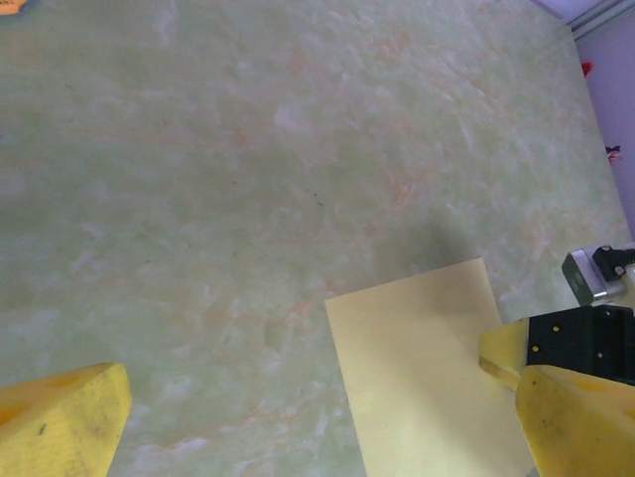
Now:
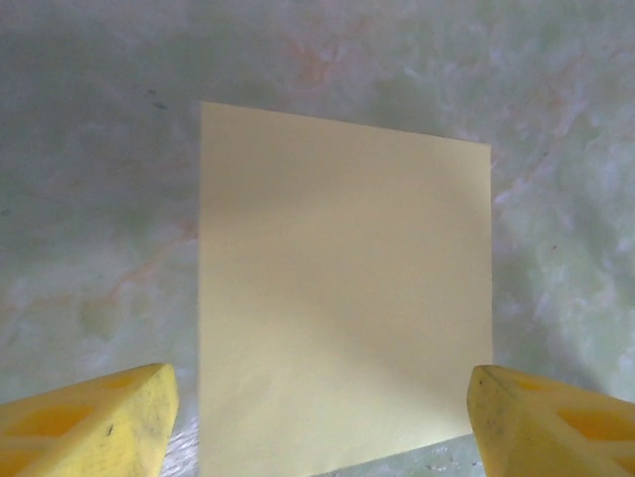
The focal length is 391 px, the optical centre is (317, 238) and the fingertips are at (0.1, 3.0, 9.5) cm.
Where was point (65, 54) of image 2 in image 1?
[276, 165]
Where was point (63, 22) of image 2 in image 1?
[277, 148]
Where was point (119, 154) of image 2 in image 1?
[296, 229]
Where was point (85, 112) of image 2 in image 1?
[282, 200]
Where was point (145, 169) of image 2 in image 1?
[308, 241]
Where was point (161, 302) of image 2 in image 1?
[310, 330]
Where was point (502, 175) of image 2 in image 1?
[503, 282]
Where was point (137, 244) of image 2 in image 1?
[300, 288]
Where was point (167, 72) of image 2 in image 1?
[324, 184]
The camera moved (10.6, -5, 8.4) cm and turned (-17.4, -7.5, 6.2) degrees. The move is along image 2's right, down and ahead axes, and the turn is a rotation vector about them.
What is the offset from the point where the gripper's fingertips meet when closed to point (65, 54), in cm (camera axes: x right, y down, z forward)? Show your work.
Match in image 1: (276, 165)
Lens distortion: small
Without the rotation = (276, 165) rotated by (17.4, 7.5, -6.2) degrees = (311, 34)
Parallax in x = 311 - 65 = 246 px
Pixels from centre = 311 - 317 = -6 px
Depth = (focal length × move right - pixels from centre × move ahead) / parallax = (391 × 10.6 - (-6) × 8.4) / 246 = (4144.6 - (-50.4)) / 246 = 4195 / 246 = 17.1 cm
Right of the camera ≈ -11.2 cm
Down from the camera ≈ -8.1 cm
Offset = (right, down, depth) - fingertips = (-11.2, -8.1, 17.1) - (0.1, 3.0, 9.5) = (-11.3, -11.1, 7.6) cm
Between the fingers? no
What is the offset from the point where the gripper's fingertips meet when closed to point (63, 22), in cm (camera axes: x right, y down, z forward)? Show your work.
Match in image 1: (277, 148)
Lens distortion: small
Without the rotation = (277, 148) rotated by (17.4, 7.5, -6.2) degrees = (309, 13)
Parallax in x = 309 - 63 = 246 px
Pixels from centre = 309 - 317 = -8 px
Depth = (focal length × move right - pixels from centre × move ahead) / parallax = (391 × 10.6 - (-8) × 8.4) / 246 = (4144.6 - (-67.2)) / 246 = 4211.8 / 246 = 17.1 cm
Right of the camera ≈ -11.3 cm
Down from the camera ≈ -9.5 cm
Offset = (right, down, depth) - fingertips = (-11.3, -9.5, 17.1) - (0.1, 3.0, 9.5) = (-11.4, -12.5, 7.6) cm
Between the fingers? no
